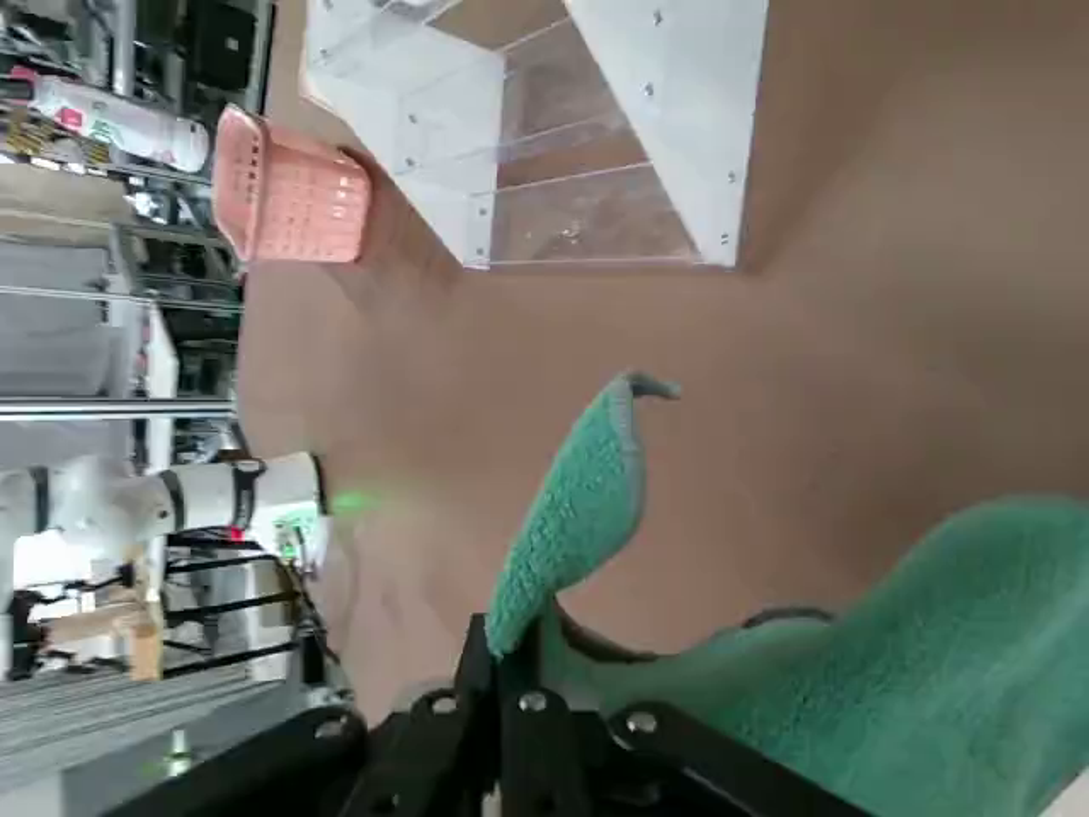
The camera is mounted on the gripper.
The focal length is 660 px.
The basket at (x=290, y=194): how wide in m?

roughly 0.179 metres

